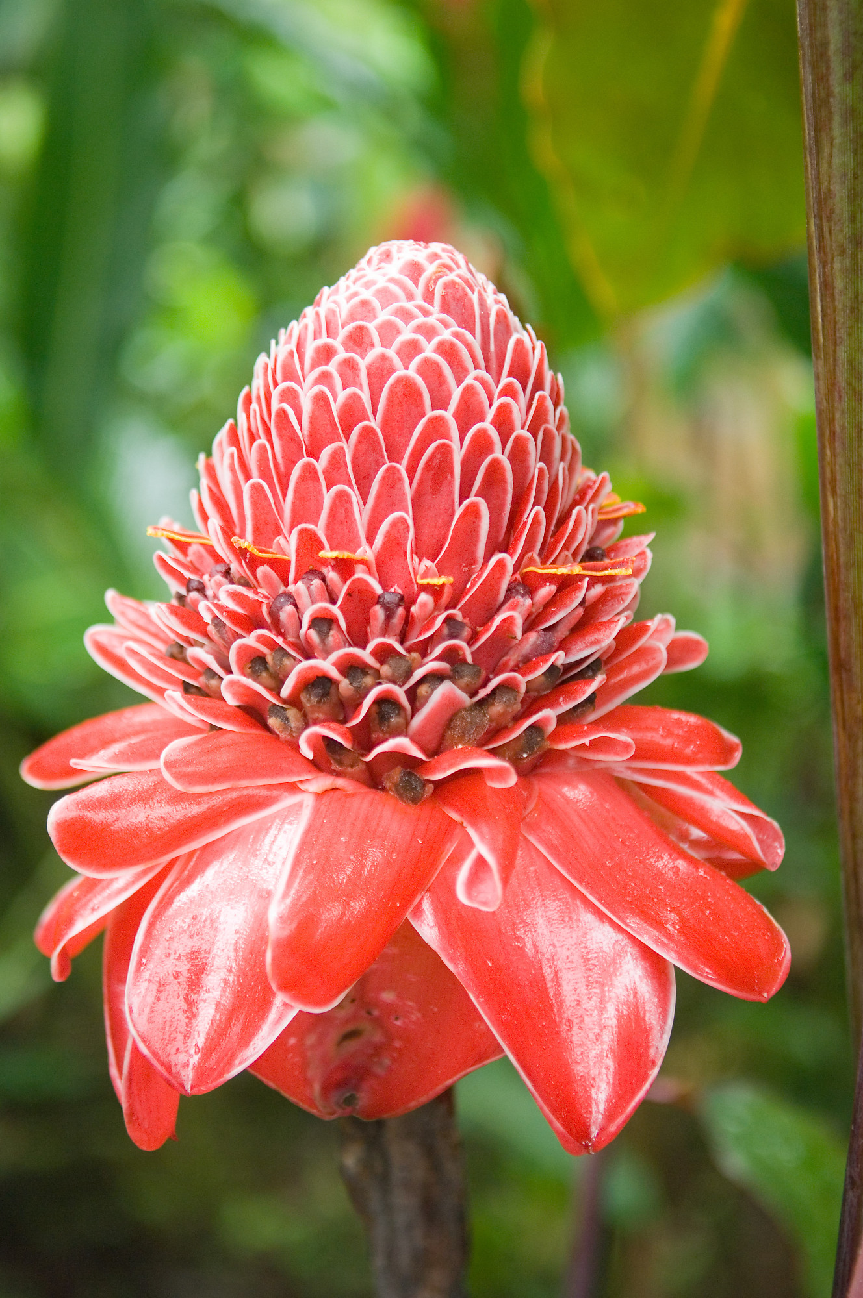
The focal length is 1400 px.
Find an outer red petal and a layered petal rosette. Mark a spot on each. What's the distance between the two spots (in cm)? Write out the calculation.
Outer red petal: at (559, 993), depth ≈ 22.2 cm
Layered petal rosette: at (400, 749), depth ≈ 23.5 cm
Gap in the image plane ≈ 4.5 cm
Depth gap = 23.5 - 22.2 = 1.3 cm
Distance = √(gap in the image plane² + depth gap²) = √(4.5² + 1.3²) = 4.7 cm
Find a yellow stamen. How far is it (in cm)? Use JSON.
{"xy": [579, 570], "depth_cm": 24.3}
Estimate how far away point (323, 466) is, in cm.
25.1
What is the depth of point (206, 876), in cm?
23.3
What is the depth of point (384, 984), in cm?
23.5
